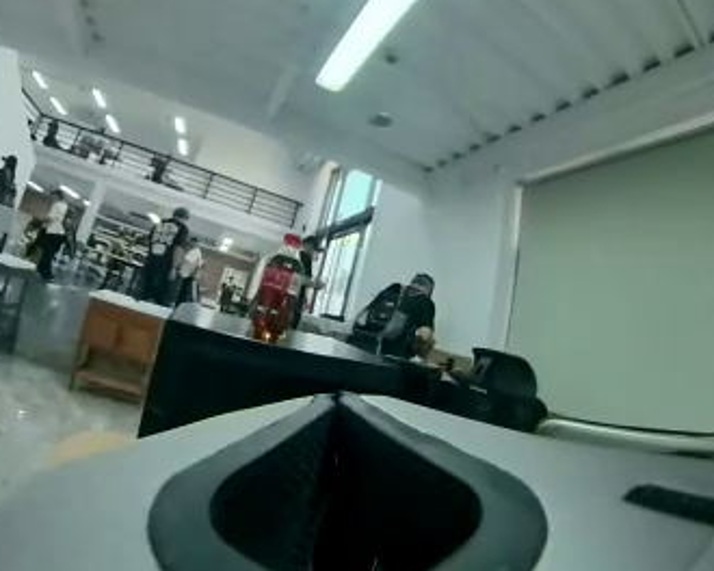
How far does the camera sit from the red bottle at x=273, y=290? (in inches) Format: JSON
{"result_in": 18.1}
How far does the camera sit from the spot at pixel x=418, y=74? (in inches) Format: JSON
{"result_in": 80.5}
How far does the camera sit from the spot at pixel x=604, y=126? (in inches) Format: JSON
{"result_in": 71.9}
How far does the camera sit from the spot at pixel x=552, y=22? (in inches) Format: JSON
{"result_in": 53.3}
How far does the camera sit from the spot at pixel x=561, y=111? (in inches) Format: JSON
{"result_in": 81.2}
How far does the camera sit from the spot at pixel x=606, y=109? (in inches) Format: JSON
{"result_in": 68.8}
